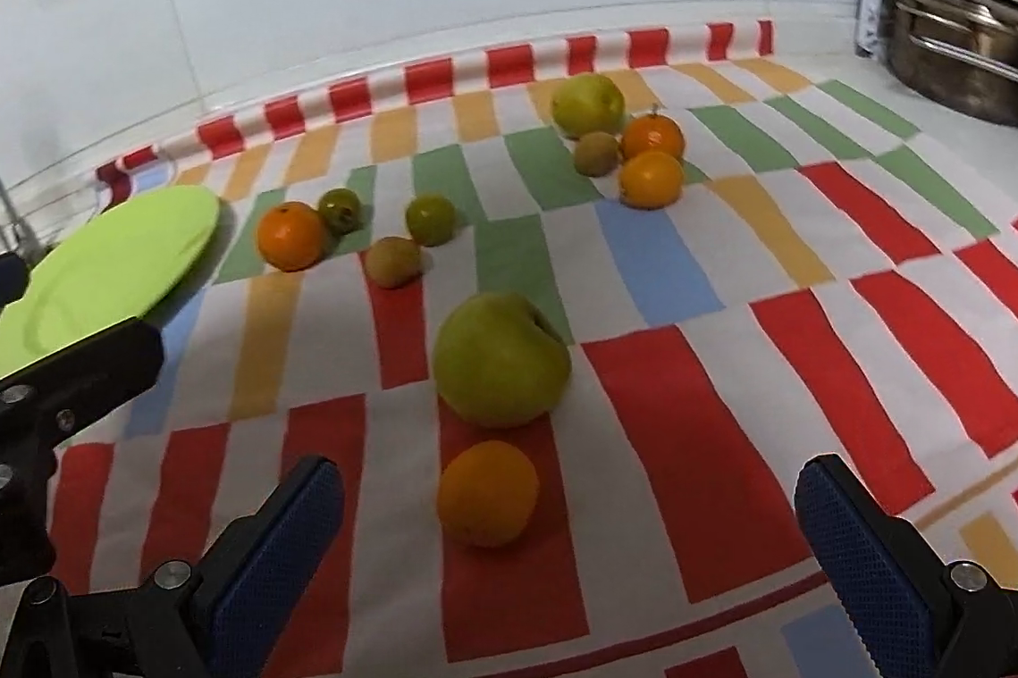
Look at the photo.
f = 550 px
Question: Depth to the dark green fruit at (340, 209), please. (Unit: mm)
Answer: About 303 millimeters

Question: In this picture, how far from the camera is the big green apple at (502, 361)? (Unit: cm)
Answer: About 18.0 centimeters

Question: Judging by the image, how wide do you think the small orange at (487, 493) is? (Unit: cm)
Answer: About 3.2 centimeters

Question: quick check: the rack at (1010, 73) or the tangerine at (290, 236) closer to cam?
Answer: The tangerine

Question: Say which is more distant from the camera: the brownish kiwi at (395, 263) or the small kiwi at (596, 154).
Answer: The small kiwi

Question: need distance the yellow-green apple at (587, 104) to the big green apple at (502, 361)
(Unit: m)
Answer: About 0.236 meters

